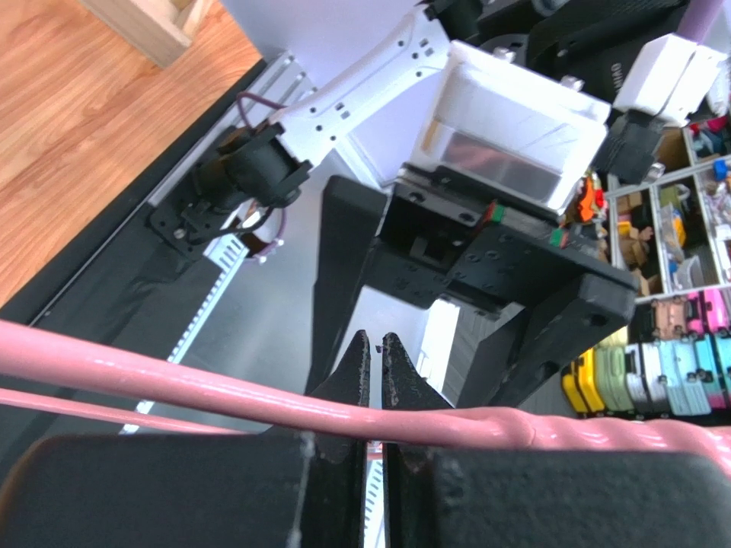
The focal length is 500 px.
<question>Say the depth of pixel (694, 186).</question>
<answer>About 415.8 cm</answer>
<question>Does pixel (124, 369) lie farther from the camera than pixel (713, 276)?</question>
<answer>No</answer>
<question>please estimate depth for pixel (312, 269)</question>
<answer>About 72.2 cm</answer>
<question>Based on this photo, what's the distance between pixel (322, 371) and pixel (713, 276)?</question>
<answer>About 451.3 cm</answer>
